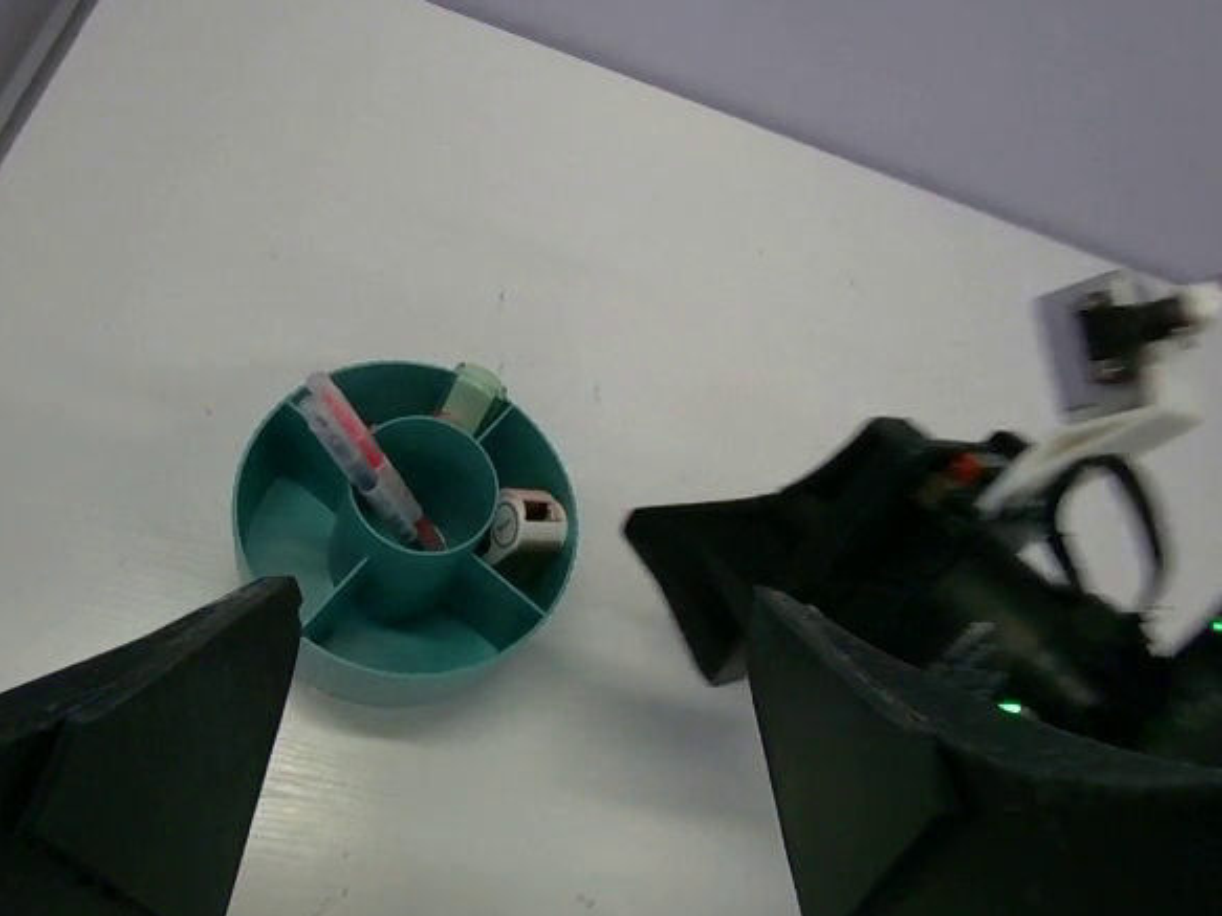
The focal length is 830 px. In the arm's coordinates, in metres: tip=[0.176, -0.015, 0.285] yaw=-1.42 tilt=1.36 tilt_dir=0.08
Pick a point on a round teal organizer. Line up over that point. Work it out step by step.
Round teal organizer: pixel (409, 627)
Spot straight below the gripper: (343, 793)
Offset right in the image ≈ 0.020 m
Offset up in the image ≈ 0.077 m
Image right, in the arm's axes = (cos(yaw), sin(yaw)) = (cos(-1.42), sin(-1.42)) = (0.150, -0.989)
Image up, in the arm's axes = (-sin(yaw), cos(yaw)) = (0.989, 0.150)
Move = offset right × image right + offset up × image up = 0.020 × (0.150, -0.989) + 0.077 × (0.989, 0.150) = (0.079, -0.008) m
Goal = tip + move = (0.176, -0.015) + (0.079, -0.008) = (0.255, -0.023) m
Length of the move = √(0.079² + (-0.008)²) = 0.079 m
Lined up already (within 0.02 m)? 0.079 ≥ 0.02, so no
